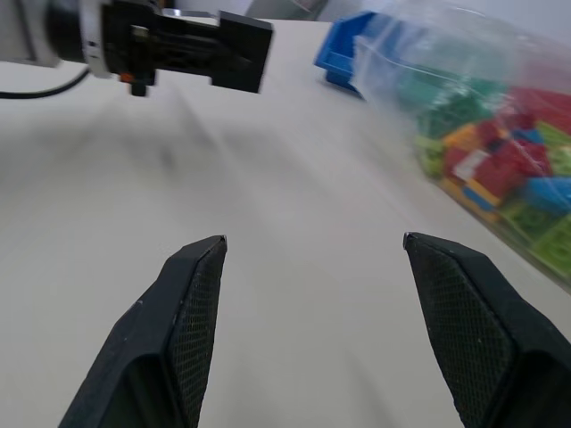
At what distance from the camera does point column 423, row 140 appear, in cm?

approximately 38.2 centimeters

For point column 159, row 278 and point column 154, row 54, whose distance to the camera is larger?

point column 154, row 54

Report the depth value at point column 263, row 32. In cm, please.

approximately 25.6 centimeters

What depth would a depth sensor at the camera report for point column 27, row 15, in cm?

approximately 22.2 centimeters

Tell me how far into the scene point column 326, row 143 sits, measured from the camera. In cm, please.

approximately 39.5 centimeters

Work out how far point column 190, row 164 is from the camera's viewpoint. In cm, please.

approximately 31.3 centimeters

